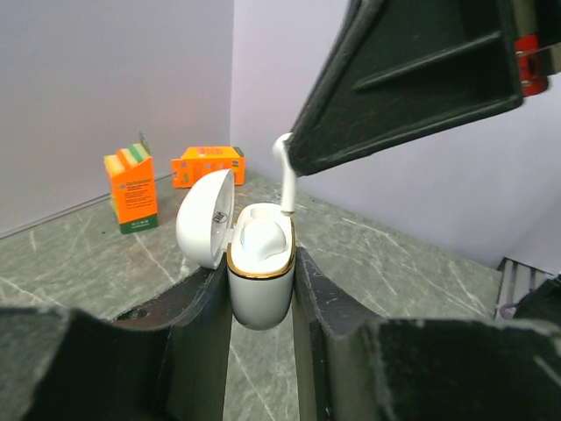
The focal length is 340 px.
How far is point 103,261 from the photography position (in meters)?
0.549

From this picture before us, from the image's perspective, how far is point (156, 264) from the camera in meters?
0.557

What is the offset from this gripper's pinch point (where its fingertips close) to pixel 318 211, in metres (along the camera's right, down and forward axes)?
(0.091, -0.020, 0.599)

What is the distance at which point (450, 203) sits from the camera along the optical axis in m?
0.678

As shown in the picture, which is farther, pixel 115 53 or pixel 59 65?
pixel 115 53

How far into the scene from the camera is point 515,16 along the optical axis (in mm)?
109

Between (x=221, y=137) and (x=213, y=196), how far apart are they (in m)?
0.855

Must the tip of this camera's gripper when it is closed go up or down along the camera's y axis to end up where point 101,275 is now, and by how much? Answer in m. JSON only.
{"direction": "down", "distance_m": 0.079}

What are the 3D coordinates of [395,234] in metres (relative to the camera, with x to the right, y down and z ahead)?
(0.238, 0.045, 0.702)

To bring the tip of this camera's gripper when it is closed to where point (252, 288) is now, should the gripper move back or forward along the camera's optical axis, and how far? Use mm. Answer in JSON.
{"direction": "back", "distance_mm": 44}

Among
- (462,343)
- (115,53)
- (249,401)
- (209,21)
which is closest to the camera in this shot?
(462,343)

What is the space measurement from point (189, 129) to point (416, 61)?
30.87 inches

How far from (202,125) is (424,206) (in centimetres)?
56.0

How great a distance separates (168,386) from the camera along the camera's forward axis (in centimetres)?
6.2

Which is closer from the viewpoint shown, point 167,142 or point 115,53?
point 115,53

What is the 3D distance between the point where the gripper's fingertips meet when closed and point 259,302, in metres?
0.043

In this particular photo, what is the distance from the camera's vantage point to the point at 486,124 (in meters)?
0.590

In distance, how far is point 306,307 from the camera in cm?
8.5

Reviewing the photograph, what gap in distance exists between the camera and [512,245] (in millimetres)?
643

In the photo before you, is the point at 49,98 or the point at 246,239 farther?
the point at 49,98

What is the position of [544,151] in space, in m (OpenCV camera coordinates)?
(0.436, -0.101, 0.557)

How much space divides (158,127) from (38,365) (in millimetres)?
806

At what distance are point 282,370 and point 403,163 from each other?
1.571ft

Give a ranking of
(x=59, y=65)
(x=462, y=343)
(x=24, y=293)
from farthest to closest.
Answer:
(x=59, y=65)
(x=24, y=293)
(x=462, y=343)

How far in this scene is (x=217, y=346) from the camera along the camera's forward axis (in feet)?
0.342

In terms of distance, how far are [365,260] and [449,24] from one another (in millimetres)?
530

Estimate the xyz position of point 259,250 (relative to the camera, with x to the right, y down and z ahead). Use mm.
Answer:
(-6, 12, 108)
